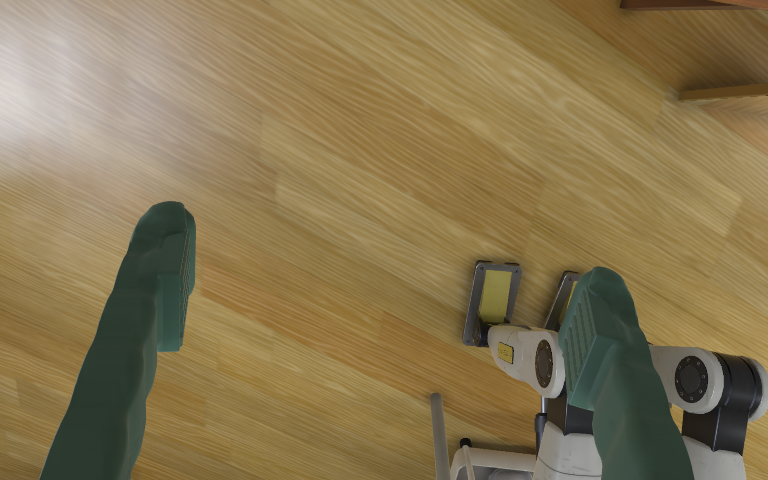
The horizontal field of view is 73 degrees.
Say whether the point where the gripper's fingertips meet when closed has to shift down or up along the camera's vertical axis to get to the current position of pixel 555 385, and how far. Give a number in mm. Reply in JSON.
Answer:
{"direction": "down", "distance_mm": 183}

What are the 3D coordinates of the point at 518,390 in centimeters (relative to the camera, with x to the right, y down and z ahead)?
(34.9, 39.1, 134.7)

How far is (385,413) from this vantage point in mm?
1375

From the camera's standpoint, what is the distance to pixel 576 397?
0.486 feet

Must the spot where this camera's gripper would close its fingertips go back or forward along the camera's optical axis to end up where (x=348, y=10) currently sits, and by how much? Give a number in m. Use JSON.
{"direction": "forward", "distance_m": 0.807}

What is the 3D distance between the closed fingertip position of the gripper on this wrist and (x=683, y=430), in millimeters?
792

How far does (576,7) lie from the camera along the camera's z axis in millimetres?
983

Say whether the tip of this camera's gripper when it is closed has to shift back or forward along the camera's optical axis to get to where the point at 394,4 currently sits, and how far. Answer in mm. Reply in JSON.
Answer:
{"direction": "forward", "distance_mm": 803}

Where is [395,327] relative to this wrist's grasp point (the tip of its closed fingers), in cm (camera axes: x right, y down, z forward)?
(2.8, 20.2, 109.1)

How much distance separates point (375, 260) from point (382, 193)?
0.163 m

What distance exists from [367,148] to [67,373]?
96.3 centimetres

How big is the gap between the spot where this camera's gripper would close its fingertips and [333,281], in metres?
1.049

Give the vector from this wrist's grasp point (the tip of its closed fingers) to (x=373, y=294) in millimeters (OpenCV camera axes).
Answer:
(-25, 117, 1054)

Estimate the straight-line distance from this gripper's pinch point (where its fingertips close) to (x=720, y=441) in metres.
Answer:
0.755

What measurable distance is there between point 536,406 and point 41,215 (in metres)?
1.280

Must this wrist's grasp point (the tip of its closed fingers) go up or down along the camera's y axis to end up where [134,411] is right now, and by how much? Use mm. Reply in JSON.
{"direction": "down", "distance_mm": 20}

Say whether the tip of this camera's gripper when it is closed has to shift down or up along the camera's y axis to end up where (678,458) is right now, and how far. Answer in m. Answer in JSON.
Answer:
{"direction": "down", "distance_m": 0.031}

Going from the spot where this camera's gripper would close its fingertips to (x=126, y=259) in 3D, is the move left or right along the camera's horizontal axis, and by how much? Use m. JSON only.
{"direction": "left", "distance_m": 0.069}

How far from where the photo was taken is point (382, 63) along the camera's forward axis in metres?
1.022

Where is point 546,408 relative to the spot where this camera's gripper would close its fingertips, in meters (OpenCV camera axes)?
(0.259, 0.257, 0.653)
